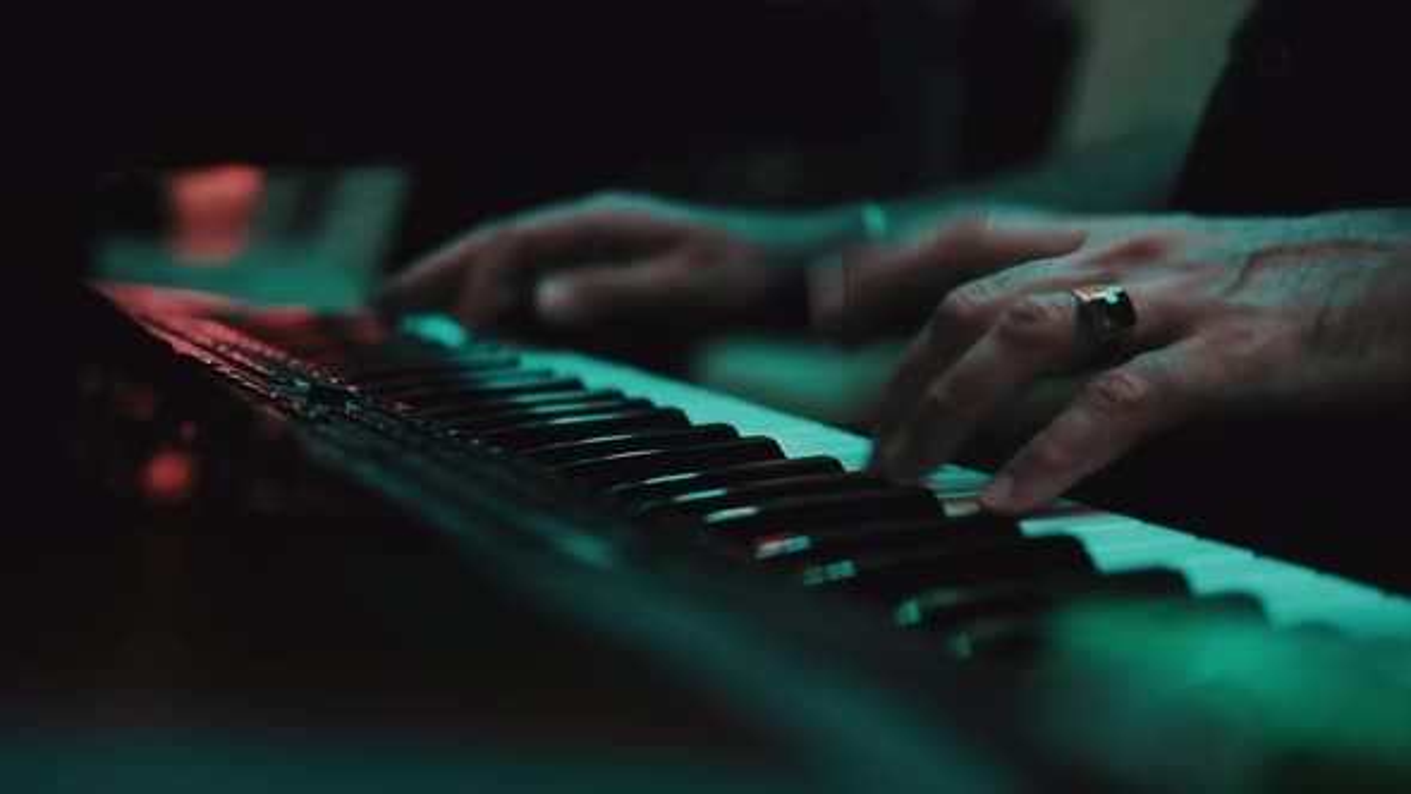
What distance is the black key at (1031, 596) from the camera at (centimeters)? Just the number. Answer: 45.9
For a two-finger grasp, how wide is the black key at (1031, 596) (centimeters)? Just the number. Answer: 0.9
